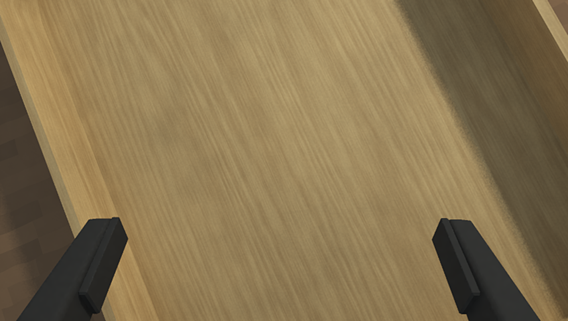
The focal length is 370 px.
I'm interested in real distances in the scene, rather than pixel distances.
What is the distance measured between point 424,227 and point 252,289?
7.8cm

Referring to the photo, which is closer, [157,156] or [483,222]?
[483,222]

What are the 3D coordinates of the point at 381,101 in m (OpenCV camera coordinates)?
(0.042, -0.025, 0.160)

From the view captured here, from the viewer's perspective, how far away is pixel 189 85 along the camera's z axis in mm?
173

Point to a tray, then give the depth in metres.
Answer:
(302,148), 0.164 metres

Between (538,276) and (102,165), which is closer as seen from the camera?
(538,276)

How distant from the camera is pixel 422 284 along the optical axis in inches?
6.04

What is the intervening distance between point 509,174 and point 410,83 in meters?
0.054

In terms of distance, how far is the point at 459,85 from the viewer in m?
0.156

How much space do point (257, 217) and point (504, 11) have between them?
13.0 cm

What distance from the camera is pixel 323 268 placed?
0.524 feet

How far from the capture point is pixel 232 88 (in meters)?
0.170

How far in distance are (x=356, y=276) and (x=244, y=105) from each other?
0.089 m

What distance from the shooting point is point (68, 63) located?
0.183m

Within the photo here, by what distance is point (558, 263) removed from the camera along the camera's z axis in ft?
0.481

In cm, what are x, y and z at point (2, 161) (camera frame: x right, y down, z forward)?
(-14.3, 0.1, 18.9)

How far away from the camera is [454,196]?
154mm
